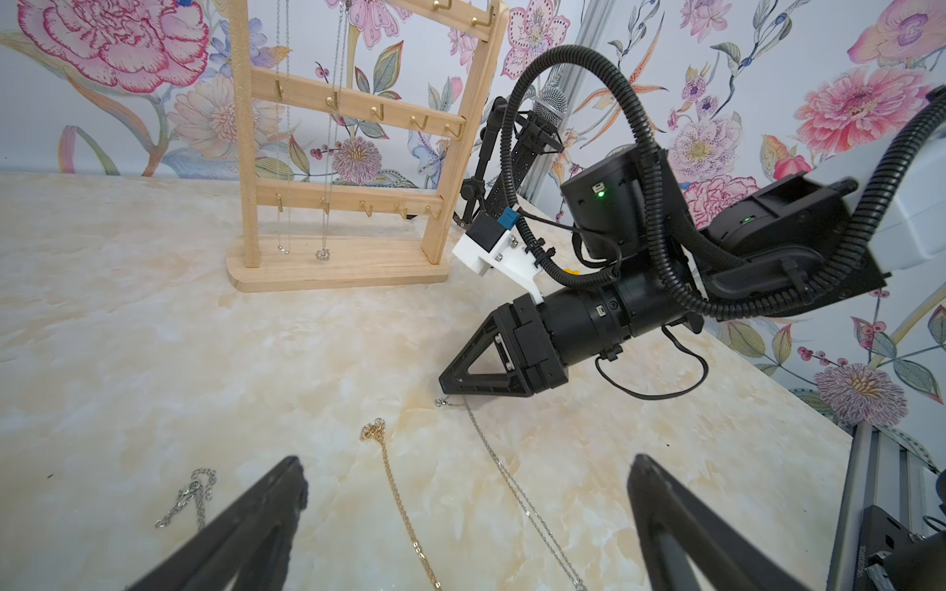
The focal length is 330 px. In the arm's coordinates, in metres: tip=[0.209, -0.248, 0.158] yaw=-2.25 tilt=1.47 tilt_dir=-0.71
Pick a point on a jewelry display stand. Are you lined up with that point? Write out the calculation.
Jewelry display stand: pixel (338, 269)
Spot straight below the gripper: below the picture
Error right in the picture ≈ -0.114 m
Error up in the picture ≈ 0.277 m
Picture right, in the arm's axes = (cos(yaw), sin(yaw)) = (cos(-2.25), sin(-2.25)) = (-0.628, -0.778)
Picture up, in the arm's axes = (-sin(yaw), cos(yaw)) = (0.778, -0.628)
Move = error right · picture right + error up · picture up = -0.114 · (-0.628, -0.778) + 0.277 · (0.778, -0.628) = (0.287, -0.085) m
Goal = tip + move = (0.209, -0.248) + (0.287, -0.085) = (0.496, -0.333) m
Length of the move = √(0.287² + (-0.085)²) = 0.299 m
Lined up (within 0.02 m)? 0.299 ≥ 0.02, so no
